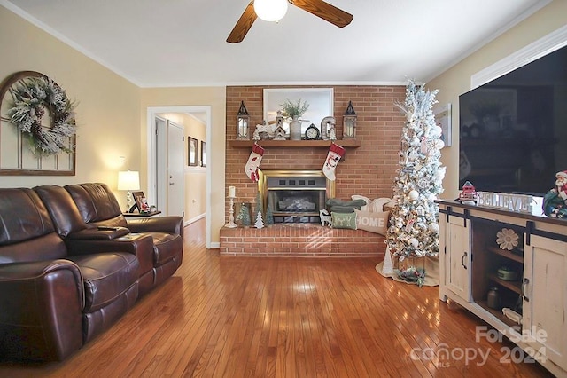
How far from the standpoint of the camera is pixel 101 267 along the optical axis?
1.98 m

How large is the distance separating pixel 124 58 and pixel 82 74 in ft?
1.68

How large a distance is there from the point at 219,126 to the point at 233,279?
244 centimetres

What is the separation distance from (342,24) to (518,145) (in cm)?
150

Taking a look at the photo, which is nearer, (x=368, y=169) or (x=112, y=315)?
(x=112, y=315)

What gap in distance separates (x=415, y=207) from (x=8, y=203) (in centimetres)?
359

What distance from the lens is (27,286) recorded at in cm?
154

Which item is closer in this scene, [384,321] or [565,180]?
[565,180]

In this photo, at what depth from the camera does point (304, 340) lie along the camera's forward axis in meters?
1.94

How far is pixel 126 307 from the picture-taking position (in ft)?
7.30

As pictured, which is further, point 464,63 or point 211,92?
point 211,92

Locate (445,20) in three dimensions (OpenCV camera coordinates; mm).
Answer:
(1453, -1509, 2629)

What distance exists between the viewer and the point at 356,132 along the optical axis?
4.49 meters

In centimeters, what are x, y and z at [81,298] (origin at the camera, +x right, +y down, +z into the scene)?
(-121, 65, 175)

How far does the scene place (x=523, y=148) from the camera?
79.7 inches

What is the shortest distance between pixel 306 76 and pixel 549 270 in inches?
139

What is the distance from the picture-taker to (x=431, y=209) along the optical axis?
317cm

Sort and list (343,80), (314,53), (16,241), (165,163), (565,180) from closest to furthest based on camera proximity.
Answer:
(565,180), (16,241), (314,53), (343,80), (165,163)

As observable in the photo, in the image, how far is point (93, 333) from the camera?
187 cm

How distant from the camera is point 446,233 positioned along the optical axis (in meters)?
2.53

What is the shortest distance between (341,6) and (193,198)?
18.0 ft

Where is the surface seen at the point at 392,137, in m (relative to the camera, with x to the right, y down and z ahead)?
(1.67, -0.80, 4.51)

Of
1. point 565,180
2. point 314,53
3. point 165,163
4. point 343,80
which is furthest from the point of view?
point 165,163
